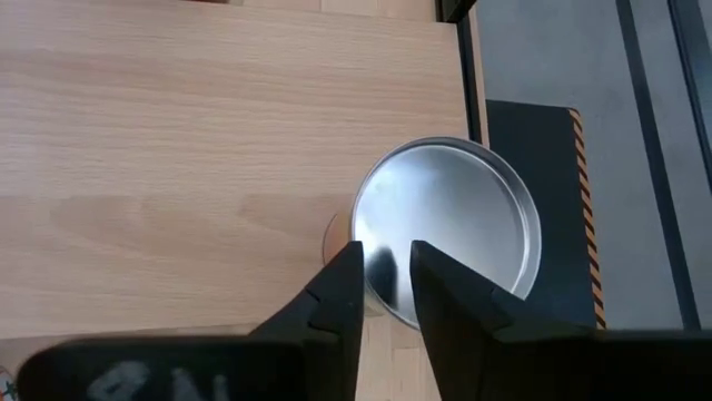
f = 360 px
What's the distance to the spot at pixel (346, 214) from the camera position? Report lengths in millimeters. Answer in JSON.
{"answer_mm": 217}
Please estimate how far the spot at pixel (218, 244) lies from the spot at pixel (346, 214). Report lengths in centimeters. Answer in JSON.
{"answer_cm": 7.4}
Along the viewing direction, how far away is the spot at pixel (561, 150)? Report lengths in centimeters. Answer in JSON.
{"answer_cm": 120.9}
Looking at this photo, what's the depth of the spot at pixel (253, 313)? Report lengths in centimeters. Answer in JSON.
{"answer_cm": 19.7}
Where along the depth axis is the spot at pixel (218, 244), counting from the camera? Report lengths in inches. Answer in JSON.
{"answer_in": 7.9}
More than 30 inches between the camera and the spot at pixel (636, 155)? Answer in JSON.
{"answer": true}
